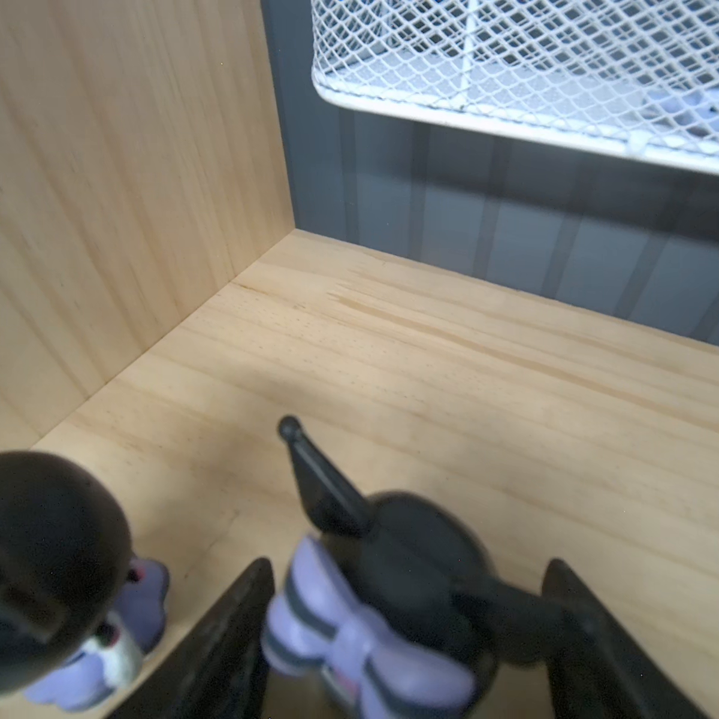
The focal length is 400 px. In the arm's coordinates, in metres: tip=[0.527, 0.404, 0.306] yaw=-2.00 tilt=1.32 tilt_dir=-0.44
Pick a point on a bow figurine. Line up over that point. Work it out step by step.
Bow figurine: at (300, 645)
Where the gripper would land: (404, 579)
Offset right in the picture ≈ -0.016 m
Offset up in the picture ≈ -0.021 m
Picture right, in the arm's axes = (cos(yaw), sin(yaw)) = (cos(-2.00), sin(-2.00)) = (-0.416, -0.909)
Picture up, in the arm's axes = (-sin(yaw), cos(yaw)) = (0.909, -0.416)
Move = offset right × picture right + offset up × picture up = -0.016 × (-0.416, -0.909) + (-0.021) × (0.909, -0.416) = (-0.012, 0.023) m
Goal = tip + move = (0.527, 0.404) + (-0.012, 0.023) = (0.515, 0.427) m
Distance to move = √((-0.012)² + 0.023²) = 0.026 m
Lined up before moving (within 0.02 m)? 0.026 ≥ 0.02, so no
